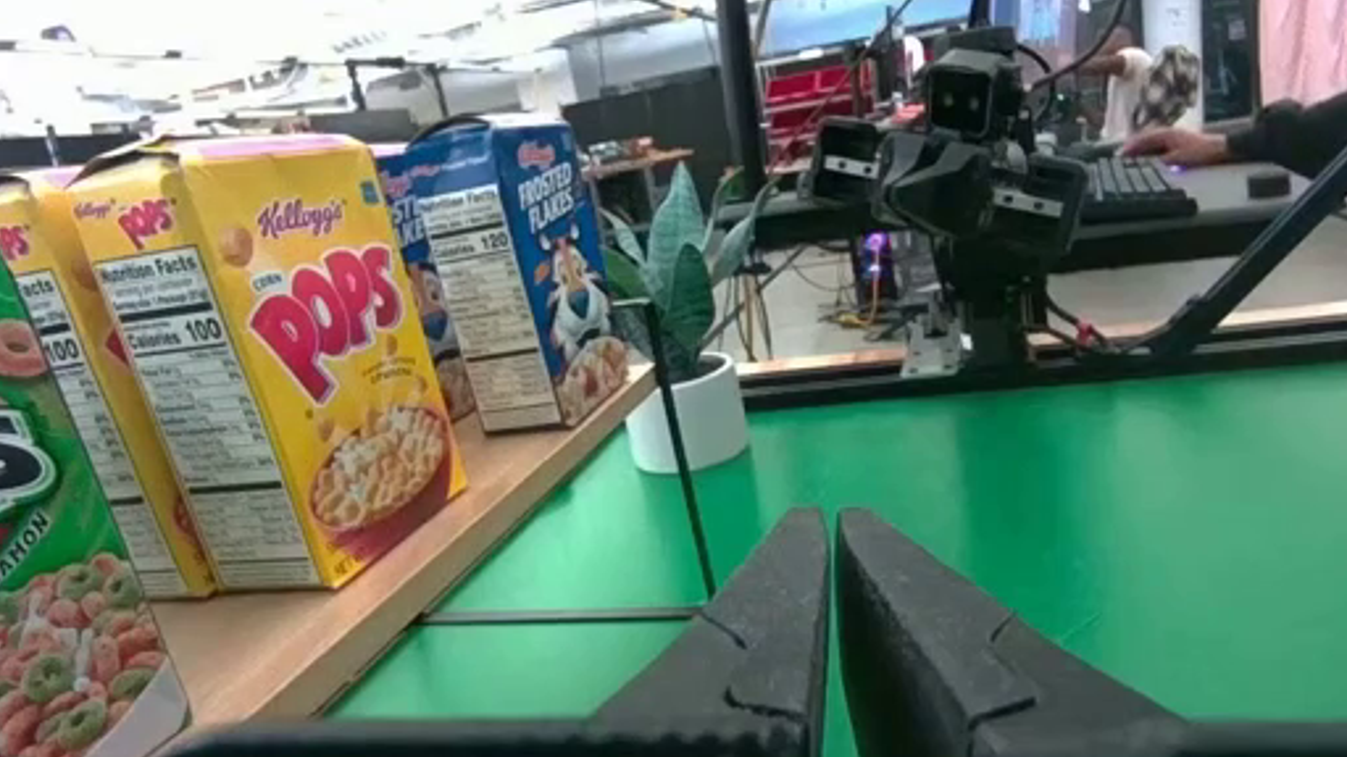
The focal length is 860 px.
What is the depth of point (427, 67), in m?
5.20
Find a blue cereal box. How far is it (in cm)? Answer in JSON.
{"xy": [501, 193], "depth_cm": 31.8}
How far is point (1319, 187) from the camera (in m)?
0.64
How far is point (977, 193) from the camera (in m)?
0.54
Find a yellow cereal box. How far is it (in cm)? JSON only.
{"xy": [238, 227], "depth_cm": 21.9}
